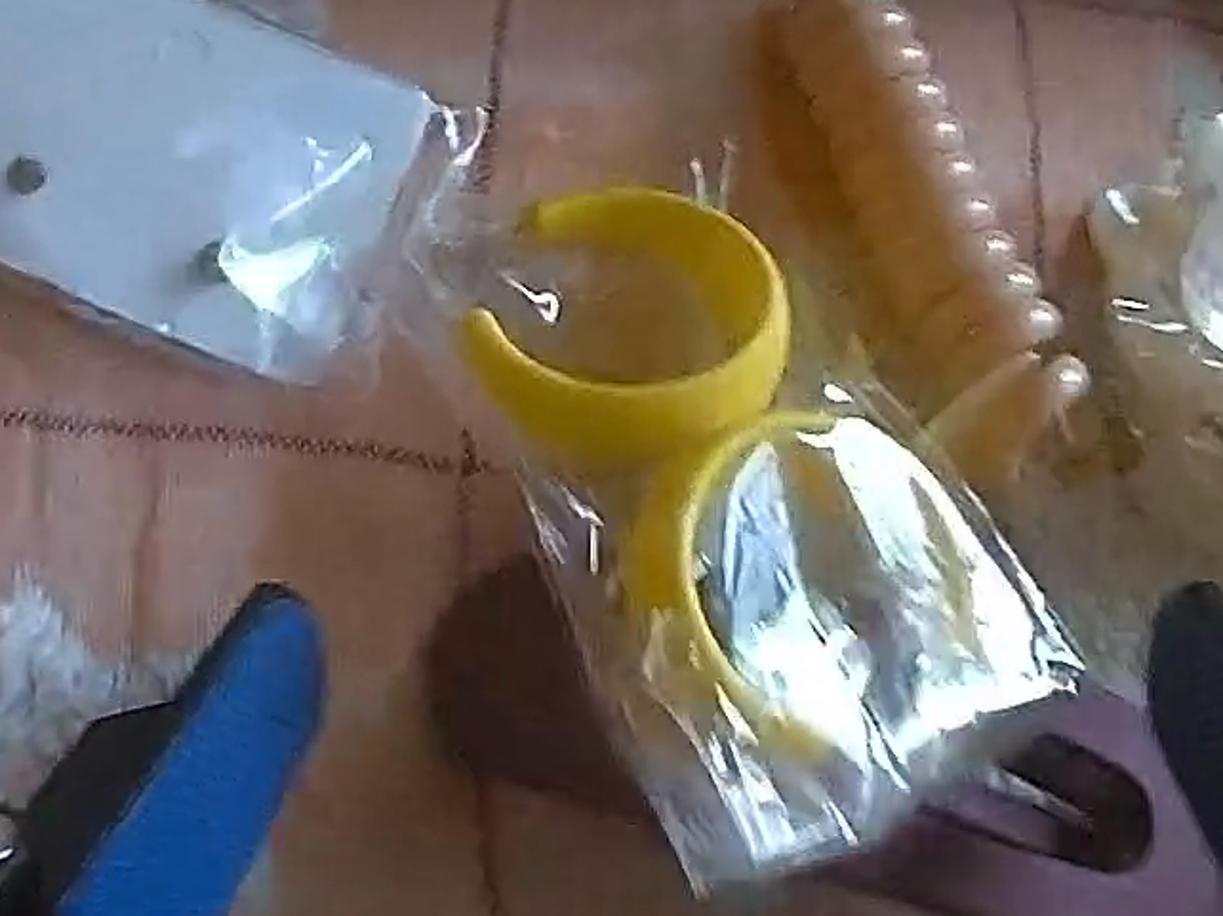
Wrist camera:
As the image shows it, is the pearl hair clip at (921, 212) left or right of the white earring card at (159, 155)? right
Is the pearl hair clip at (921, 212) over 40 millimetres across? no
